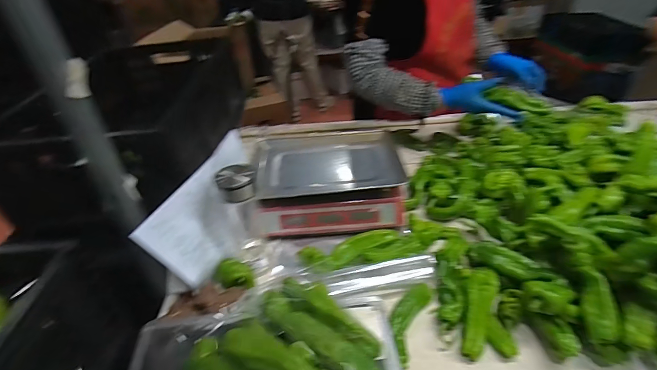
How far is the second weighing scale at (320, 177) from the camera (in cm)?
86.9
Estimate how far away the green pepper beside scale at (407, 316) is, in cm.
61.6
